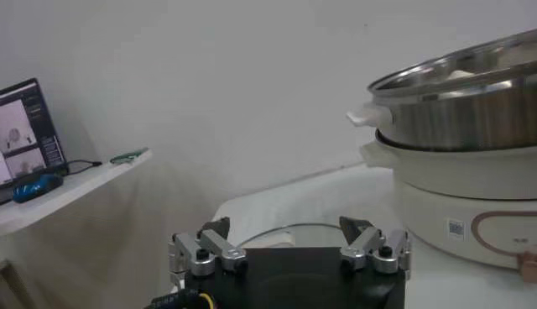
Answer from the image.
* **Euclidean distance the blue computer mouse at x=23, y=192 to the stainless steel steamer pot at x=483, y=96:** 68.0cm
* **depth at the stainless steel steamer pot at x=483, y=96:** 24.2cm
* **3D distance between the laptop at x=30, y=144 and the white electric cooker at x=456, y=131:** 93.6cm
